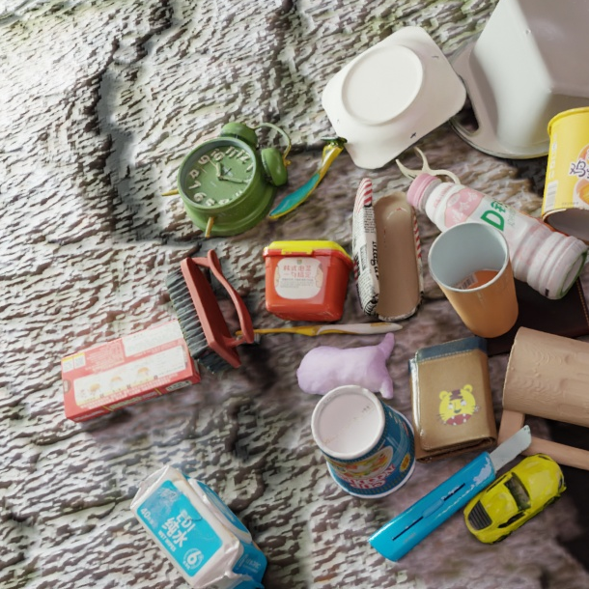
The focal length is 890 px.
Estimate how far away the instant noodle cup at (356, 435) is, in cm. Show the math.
Endpoints: (360, 386), (360, 498)
Actual span ≈ 10.9 cm
Span in pixels = 498 - 386 = 112 px
Depth = focal length × actual span / span in pixels = 890 × 10.9 / 112 = 86.6 cm
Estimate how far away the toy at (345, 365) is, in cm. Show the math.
Endpoints: (296, 373), (389, 373)
Actual span ≈ 9.8 cm
Span in pixels = 389 - 296 = 93 px
Depth = focal length × actual span / span in pixels = 890 × 9.8 / 93 = 93.8 cm
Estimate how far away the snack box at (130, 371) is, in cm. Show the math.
Endpoints: (63, 392), (188, 349)
Actual span ≈ 14.9 cm
Span in pixels = √((188 - 63)² + (392 - 349)²) = 132 px
Depth = focal length × actual span / span in pixels = 890 × 14.9 / 132 = 100.5 cm
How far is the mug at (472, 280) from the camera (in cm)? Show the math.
Endpoints: (481, 222), (482, 337)
Actual span ≈ 11.5 cm
Span in pixels = √((482 - 481)² + (337 - 222)²) = 115 px
Depth = focal length × actual span / span in pixels = 890 × 11.5 / 115 = 89.0 cm
